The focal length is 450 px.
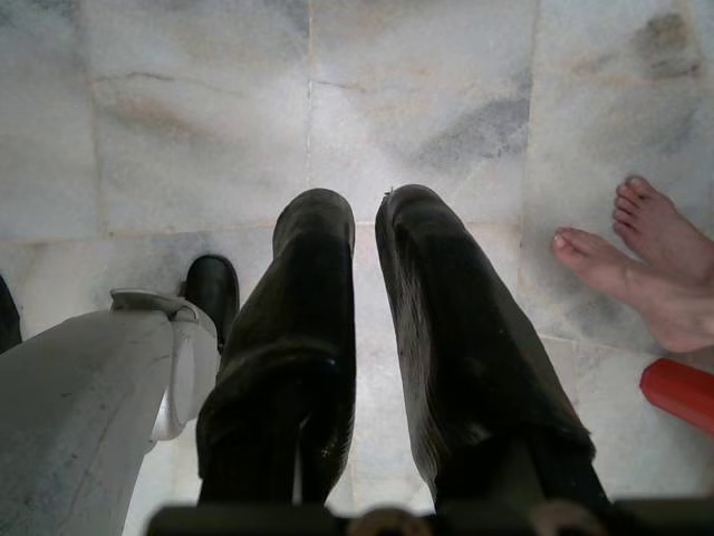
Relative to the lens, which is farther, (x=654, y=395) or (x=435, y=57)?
(x=654, y=395)

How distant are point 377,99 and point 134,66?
327 millimetres

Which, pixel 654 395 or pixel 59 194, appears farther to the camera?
pixel 654 395

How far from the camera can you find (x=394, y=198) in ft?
0.342

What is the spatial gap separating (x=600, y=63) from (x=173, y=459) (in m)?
0.875

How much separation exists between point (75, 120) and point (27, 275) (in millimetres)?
220

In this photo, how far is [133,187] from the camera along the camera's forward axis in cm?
60.4

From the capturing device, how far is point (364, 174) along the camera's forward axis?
64.4cm

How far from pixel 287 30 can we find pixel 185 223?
298 millimetres

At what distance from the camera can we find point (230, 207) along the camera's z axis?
62.5cm

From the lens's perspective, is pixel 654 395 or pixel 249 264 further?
pixel 654 395

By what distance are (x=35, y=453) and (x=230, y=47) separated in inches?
22.73

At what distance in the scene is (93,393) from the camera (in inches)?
6.83

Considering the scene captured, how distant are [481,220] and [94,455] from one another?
60.7 cm

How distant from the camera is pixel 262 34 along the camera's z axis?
1.962ft

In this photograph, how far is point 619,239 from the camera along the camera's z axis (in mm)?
709

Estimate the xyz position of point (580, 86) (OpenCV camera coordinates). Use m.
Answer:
(0.338, -0.263, 0.668)

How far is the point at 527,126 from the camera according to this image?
66.7cm

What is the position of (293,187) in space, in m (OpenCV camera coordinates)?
(-0.089, -0.105, 0.633)

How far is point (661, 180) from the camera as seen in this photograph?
2.296 feet

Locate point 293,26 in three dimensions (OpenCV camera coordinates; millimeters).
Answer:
(-85, -318, 602)
